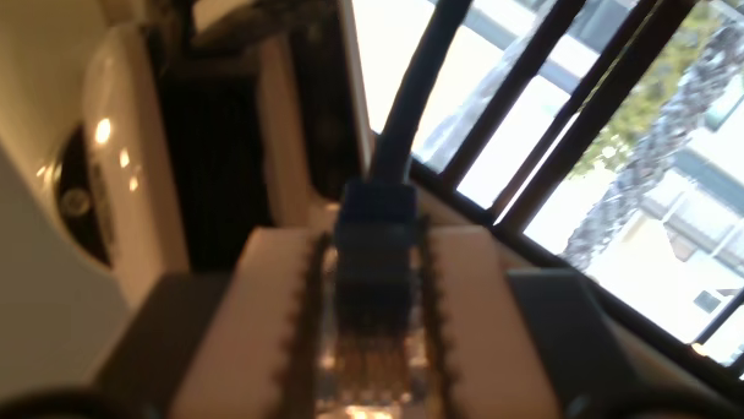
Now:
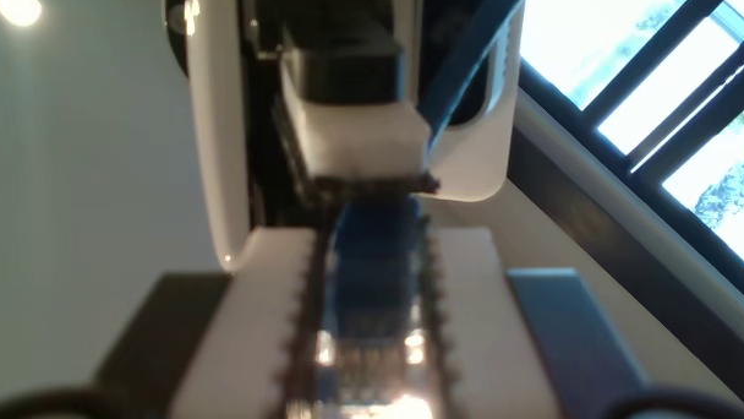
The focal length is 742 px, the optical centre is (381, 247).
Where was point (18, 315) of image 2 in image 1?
out of view
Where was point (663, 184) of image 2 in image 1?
[525, 232]
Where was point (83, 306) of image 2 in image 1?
out of view
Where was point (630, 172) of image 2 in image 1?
[493, 224]
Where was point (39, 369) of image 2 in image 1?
out of view
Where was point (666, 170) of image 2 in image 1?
[525, 219]
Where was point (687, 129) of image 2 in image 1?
[537, 178]
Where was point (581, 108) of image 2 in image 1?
[440, 171]
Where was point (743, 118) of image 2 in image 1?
[586, 163]
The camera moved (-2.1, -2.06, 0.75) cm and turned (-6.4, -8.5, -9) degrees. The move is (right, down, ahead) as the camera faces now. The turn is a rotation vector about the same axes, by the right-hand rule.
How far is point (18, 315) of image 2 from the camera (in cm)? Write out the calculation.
In image 1: out of view, so can't triangulate
Depth: about 190.3 cm
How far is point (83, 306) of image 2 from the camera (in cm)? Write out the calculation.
In image 1: out of view, so can't triangulate
Depth: about 190.2 cm
